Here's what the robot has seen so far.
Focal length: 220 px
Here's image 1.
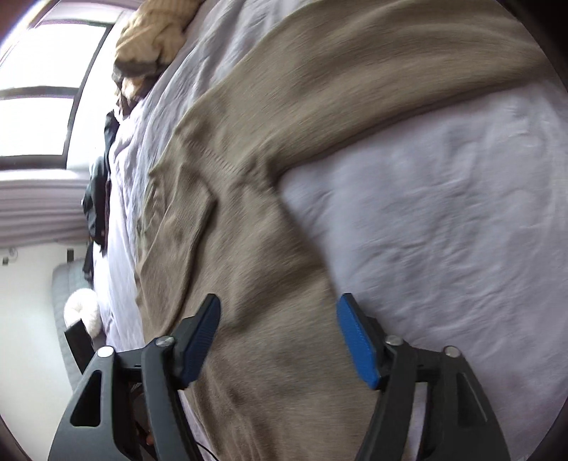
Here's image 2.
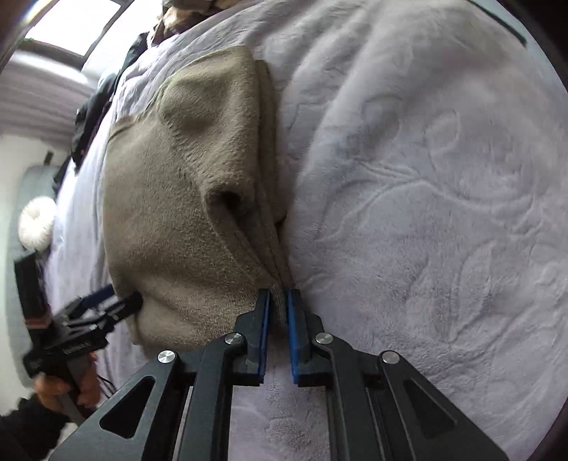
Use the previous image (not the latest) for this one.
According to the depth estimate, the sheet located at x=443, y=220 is 8.4 centimeters from the camera.
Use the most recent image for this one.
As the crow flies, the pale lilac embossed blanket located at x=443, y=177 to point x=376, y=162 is 3.5 centimeters.
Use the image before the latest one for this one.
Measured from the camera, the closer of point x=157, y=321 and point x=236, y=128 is point x=236, y=128.
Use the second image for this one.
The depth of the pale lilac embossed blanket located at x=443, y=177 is 7.6 centimeters.
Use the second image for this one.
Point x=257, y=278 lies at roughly 11.9 centimeters from the camera.
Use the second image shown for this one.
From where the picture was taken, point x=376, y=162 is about 9.6 centimeters away.
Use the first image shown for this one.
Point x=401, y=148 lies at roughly 9.8 centimeters from the camera.
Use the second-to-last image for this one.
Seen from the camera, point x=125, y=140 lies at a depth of 48.0 centimeters.
